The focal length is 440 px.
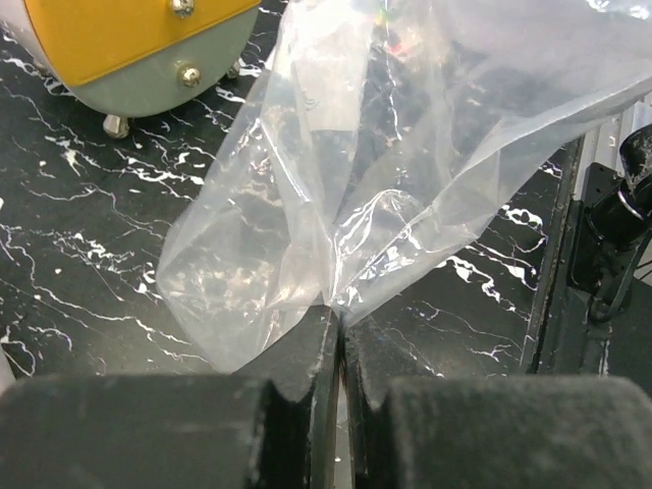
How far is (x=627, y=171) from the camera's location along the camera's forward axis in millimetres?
425

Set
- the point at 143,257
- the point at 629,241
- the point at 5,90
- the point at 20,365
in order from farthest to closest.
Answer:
1. the point at 5,90
2. the point at 629,241
3. the point at 143,257
4. the point at 20,365

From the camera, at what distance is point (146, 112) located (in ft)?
1.49

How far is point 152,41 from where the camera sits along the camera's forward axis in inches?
15.74

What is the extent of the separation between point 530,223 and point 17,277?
51.0 cm

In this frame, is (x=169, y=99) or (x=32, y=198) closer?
(x=32, y=198)

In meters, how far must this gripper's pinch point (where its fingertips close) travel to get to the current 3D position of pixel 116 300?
0.30

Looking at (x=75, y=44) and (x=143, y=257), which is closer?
(x=75, y=44)

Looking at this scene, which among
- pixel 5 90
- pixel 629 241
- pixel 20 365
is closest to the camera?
pixel 20 365

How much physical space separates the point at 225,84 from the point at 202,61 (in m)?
0.08

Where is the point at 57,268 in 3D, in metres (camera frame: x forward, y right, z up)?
(0.393, -0.234, -0.021)

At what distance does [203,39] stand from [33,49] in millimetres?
146

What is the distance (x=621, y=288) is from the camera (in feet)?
1.44

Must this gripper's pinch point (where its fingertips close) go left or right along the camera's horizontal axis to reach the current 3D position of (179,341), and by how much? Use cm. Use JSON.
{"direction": "left", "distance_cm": 12.7}

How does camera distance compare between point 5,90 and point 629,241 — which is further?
point 5,90

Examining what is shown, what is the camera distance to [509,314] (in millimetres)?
429

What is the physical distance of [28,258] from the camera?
0.39m

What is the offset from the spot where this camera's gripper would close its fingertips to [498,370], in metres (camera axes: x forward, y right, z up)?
(0.249, 0.155, -0.096)

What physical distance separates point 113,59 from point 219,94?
0.509 ft

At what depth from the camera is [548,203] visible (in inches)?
20.14

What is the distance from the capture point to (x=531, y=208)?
504 millimetres

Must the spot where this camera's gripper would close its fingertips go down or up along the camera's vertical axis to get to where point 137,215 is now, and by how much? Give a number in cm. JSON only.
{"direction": "up", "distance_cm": 4.8}

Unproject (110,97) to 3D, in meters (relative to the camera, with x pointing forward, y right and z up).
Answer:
(0.409, -0.195, 0.134)

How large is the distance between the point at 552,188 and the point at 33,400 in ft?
1.91

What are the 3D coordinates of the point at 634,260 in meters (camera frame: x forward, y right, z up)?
(0.417, 0.305, -0.016)

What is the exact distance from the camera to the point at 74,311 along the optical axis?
376 millimetres

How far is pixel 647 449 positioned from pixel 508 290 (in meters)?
0.45
